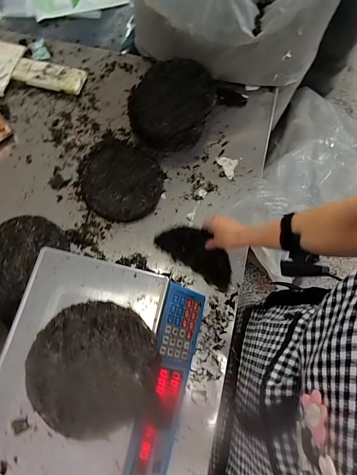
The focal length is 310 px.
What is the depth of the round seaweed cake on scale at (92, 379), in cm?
47.2
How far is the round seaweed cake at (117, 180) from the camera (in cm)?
78.4
